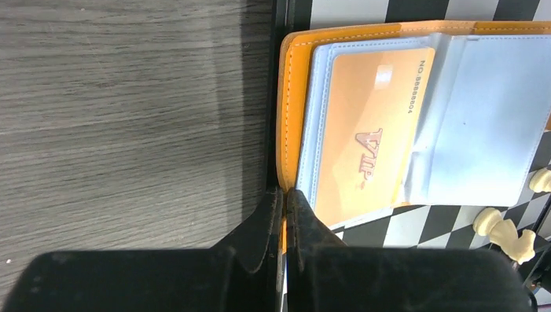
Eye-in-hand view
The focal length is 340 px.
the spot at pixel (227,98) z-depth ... 148 mm.
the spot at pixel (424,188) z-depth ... 188 mm.
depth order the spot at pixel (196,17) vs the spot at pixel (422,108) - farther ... The spot at pixel (422,108).
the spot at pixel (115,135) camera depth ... 135 mm.
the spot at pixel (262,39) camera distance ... 142 mm.
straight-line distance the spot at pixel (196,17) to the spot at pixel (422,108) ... 112 mm.
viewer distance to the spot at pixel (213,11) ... 129 mm.
